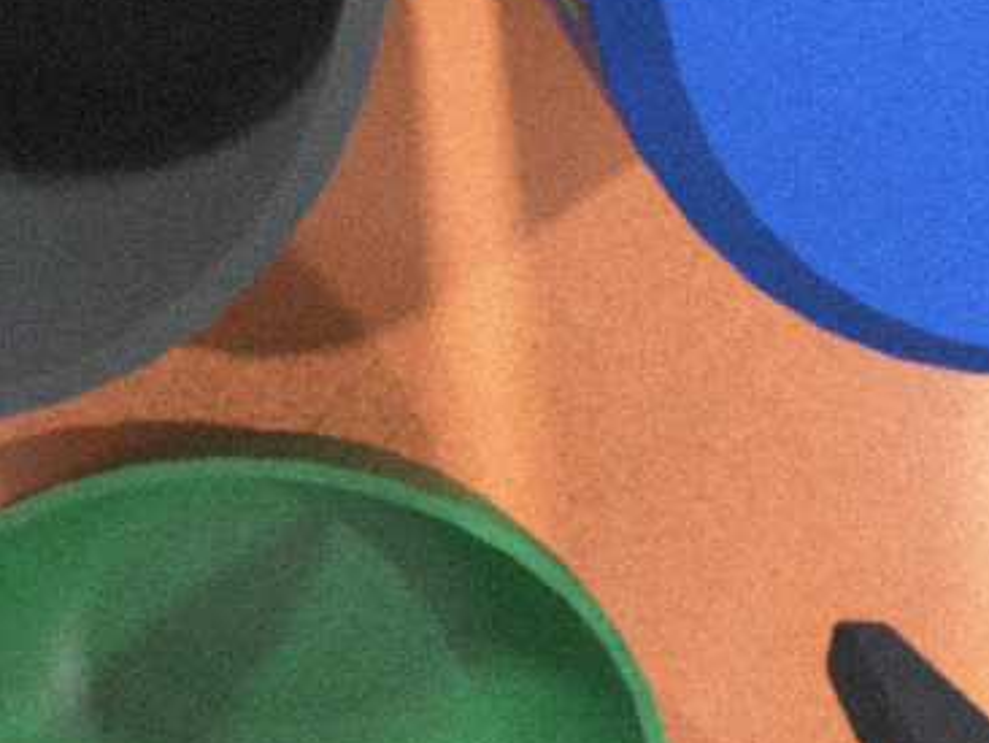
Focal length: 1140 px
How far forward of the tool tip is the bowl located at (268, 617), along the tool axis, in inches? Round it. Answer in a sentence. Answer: The gripper's remaining advance to be level with the bowl located at (268, 617) is 4 in.
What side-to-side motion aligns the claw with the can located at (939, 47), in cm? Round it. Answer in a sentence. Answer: The off-center distance of the can located at (939, 47) from the gripper centerline is 4 cm to the right.
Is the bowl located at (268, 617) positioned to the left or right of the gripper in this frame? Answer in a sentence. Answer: The bowl located at (268, 617) is positioned to the gripper's left.
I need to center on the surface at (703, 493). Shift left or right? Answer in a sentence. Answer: With respect to the fingers, the surface at (703, 493) is located on the right.
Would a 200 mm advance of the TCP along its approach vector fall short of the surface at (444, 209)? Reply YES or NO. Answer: NO
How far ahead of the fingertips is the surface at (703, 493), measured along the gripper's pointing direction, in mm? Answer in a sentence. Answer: Looking down the gripper's axis, the fingertips are behind the surface at (703, 493) by 94 mm.
